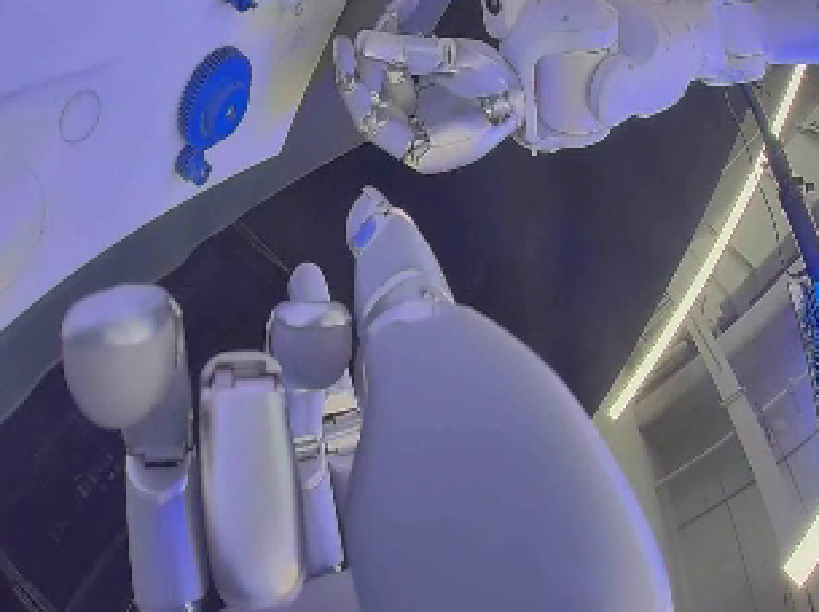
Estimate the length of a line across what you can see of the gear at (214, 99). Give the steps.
True size ≈ 5.8 cm
Edges: (191, 146), (238, 52)
Apparent size = √((238 - 191)² + (146 - 52)²) = 105 px
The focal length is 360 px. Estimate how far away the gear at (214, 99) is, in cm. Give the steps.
Depth = focal length · true size / apparent size = 360 · 5.8 / 105 = 19.9 cm
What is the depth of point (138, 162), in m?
0.18
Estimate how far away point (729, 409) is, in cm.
185.7
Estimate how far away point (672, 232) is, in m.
1.10
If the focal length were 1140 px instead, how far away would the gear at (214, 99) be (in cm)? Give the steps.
Depth = focal length · true size / apparent size = 1140 · 5.8 / 105 = 63.0 cm
